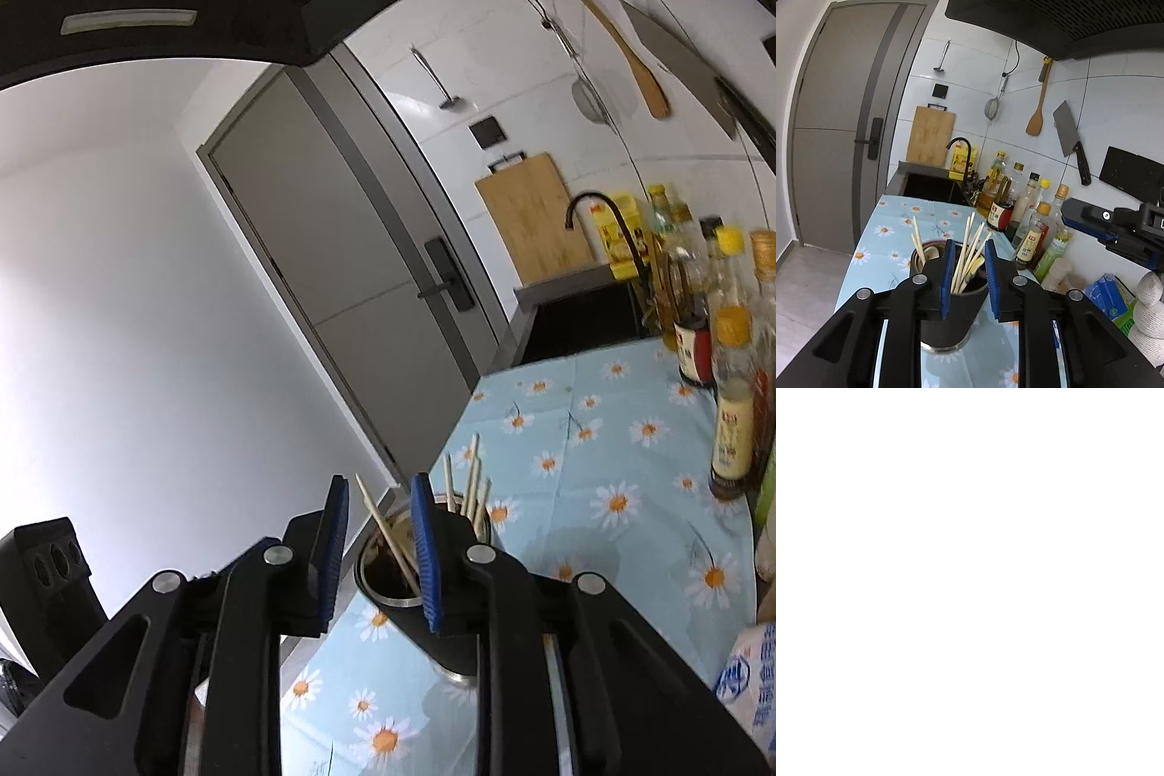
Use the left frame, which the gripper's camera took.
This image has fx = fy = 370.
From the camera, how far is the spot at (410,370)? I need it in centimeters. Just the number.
157.8

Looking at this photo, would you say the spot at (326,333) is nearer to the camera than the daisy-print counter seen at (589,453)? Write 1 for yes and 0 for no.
0

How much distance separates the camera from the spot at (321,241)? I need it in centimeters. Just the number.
140.9

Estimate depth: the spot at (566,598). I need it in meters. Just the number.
0.067

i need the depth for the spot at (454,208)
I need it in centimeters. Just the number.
107.9

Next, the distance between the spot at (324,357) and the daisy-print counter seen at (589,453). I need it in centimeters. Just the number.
146.0

